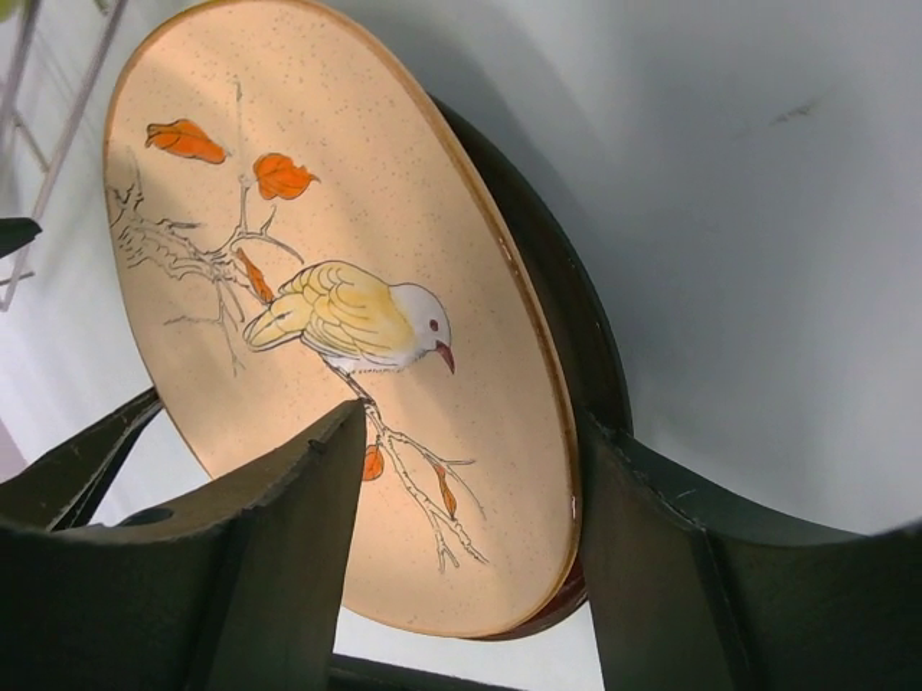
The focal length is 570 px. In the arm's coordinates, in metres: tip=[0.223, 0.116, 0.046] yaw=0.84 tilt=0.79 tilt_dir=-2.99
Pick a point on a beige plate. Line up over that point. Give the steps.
Beige plate: at (306, 222)
Going straight down, the gripper lands at: (462, 413)
Offset right in the image ~ -0.047 m
Offset up in the image ~ 0.046 m
Image right, in the arm's axes = (cos(yaw), sin(yaw)) = (cos(0.84), sin(0.84)) = (0.667, 0.745)
Image up, in the arm's axes = (-sin(yaw), cos(yaw)) = (-0.745, 0.667)
Move = offset right * image right + offset up * image up = -0.047 * (0.667, 0.745) + 0.046 * (-0.745, 0.667) = (-0.066, -0.004) m
New position = tip + move = (0.223, 0.116) + (-0.066, -0.004) = (0.157, 0.112) m
Distance to move = sqrt((-0.066)**2 + (-0.004)**2) = 0.066 m
Already lined up (within 0.02 m)? 0.066 >= 0.02, so no
